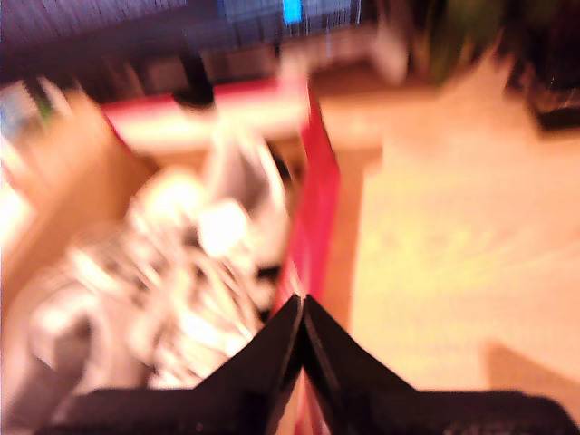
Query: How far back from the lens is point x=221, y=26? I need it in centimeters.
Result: about 38.4 cm
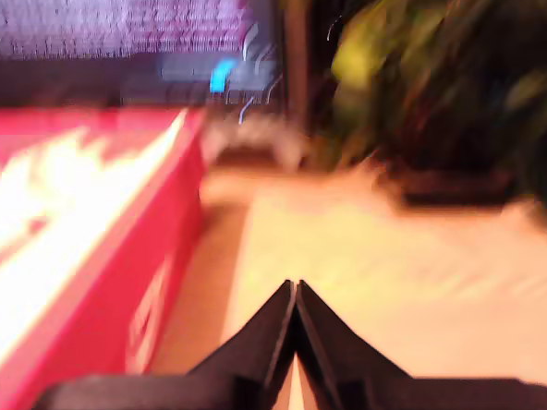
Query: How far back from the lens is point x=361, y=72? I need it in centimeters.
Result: about 40.9 cm
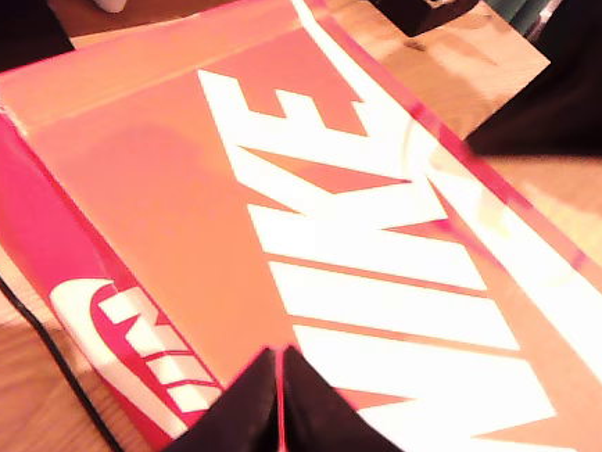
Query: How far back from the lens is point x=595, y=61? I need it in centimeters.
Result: about 27.4 cm
